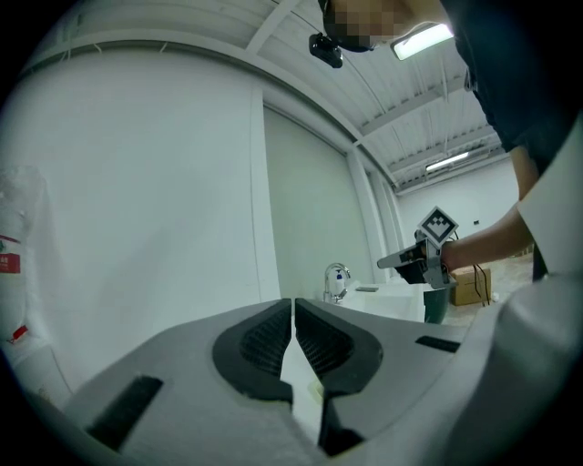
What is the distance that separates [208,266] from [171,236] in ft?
0.515

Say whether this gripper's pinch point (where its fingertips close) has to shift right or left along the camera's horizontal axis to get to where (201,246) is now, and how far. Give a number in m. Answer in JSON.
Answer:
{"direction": "left", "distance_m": 0.315}

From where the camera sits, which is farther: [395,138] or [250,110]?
[395,138]

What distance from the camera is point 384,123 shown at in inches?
60.40

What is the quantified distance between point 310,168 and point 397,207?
315.8 centimetres

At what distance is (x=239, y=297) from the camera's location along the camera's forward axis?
1.498ft

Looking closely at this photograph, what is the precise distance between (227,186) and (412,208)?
188.91 inches

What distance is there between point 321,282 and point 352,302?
0.261 meters

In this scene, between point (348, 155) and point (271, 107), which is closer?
point (271, 107)

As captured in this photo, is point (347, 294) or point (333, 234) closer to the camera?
point (347, 294)

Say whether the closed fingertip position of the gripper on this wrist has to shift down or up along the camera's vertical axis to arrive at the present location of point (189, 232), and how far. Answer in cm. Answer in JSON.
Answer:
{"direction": "up", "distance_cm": 5.3}

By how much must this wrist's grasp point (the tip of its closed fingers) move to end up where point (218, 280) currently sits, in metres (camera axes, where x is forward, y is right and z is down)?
(0.316, -0.263, 0.113)

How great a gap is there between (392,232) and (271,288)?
2665 millimetres

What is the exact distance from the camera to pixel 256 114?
27.61 inches

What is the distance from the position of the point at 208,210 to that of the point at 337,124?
6.638 ft

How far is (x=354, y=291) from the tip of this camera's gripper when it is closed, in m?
1.031

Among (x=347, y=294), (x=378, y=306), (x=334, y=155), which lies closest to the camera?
(x=378, y=306)

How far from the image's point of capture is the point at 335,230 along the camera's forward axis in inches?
48.52

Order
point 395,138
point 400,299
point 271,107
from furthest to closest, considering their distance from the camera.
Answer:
point 395,138 > point 271,107 > point 400,299

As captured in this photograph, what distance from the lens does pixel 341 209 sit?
4.558 feet

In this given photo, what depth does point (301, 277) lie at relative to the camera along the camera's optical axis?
859 mm

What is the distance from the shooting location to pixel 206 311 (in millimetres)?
373

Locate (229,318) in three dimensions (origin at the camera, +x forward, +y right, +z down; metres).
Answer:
(0.073, -0.039, 0.053)

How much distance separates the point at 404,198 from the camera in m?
3.480

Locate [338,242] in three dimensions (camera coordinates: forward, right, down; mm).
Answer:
(1221, 424, 92)

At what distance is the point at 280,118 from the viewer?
43.00 inches

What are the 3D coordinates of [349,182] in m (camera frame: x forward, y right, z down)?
(1.720, 0.772, -0.680)
